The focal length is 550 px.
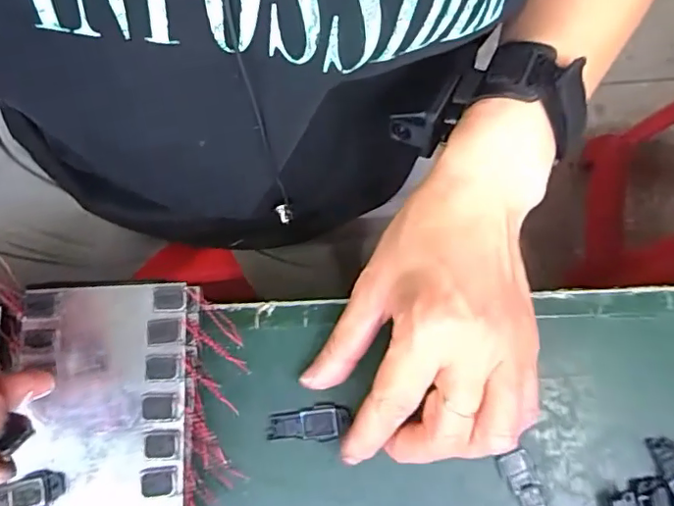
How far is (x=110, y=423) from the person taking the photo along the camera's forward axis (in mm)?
257

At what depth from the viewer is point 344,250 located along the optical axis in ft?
1.507

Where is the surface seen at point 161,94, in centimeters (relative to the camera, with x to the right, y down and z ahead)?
(-6.9, -6.3, 21.1)

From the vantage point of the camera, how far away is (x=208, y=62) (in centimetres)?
19.6

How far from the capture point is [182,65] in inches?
7.81

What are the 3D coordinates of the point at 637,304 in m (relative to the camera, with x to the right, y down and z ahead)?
(0.152, 0.026, 0.290)

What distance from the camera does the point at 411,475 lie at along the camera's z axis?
0.898 feet

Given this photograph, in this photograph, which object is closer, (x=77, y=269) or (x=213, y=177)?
(x=213, y=177)

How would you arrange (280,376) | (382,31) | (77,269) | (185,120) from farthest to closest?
(77,269) > (280,376) > (185,120) > (382,31)

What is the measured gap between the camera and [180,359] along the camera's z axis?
0.857 feet

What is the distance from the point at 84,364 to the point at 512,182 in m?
0.224

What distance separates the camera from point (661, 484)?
27.1 centimetres

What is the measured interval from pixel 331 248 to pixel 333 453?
209mm

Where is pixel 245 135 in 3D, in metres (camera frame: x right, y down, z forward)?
(-0.039, -0.051, 0.233)

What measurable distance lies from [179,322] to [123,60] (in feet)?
0.413

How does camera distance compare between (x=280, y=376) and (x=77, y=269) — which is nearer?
(x=280, y=376)

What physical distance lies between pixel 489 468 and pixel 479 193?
133 mm

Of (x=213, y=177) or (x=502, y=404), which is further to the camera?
(x=213, y=177)

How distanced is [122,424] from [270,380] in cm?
7.4

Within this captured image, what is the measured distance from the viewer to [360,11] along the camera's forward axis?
0.176 meters

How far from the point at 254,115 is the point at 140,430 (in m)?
0.155

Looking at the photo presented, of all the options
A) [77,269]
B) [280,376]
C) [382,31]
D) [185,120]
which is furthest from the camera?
[77,269]

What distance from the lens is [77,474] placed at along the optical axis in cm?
25.2
